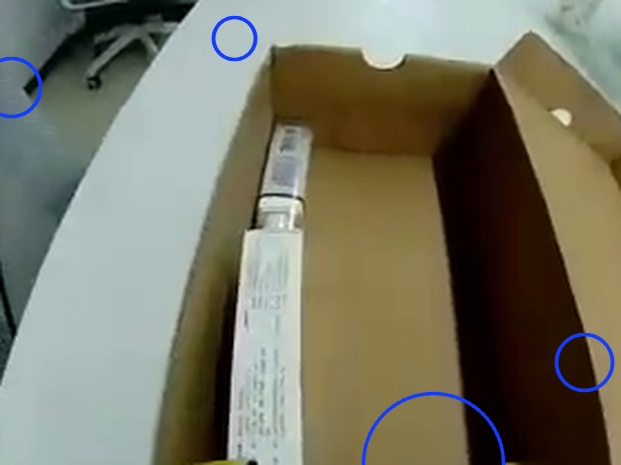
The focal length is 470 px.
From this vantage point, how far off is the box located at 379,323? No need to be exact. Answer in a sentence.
Seen from the camera, the box located at 379,323 lies at a depth of 26 cm.
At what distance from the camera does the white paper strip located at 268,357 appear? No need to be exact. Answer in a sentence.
The range from the camera to the white paper strip located at 268,357 is 18 cm.
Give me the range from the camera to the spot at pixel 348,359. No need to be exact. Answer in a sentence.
The camera is separated from the spot at pixel 348,359 by 25 cm.
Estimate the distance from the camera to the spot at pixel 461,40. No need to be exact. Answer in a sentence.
The spot at pixel 461,40 has a depth from the camera of 51 cm.
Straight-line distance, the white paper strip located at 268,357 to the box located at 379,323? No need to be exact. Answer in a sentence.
Going straight from the white paper strip located at 268,357 to the box located at 379,323 covers 10 cm.
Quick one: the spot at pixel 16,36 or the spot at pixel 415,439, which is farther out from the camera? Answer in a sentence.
Between the spot at pixel 16,36 and the spot at pixel 415,439, the one that lies farther from the camera is the spot at pixel 16,36.
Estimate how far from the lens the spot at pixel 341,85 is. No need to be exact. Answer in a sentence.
The spot at pixel 341,85 lies at roughly 32 cm from the camera.
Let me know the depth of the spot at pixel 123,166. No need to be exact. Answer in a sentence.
Looking through the camera, the spot at pixel 123,166 is about 35 cm away.
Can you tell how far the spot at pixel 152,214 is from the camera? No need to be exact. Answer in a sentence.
The distance between the lens and the spot at pixel 152,214 is 31 cm.
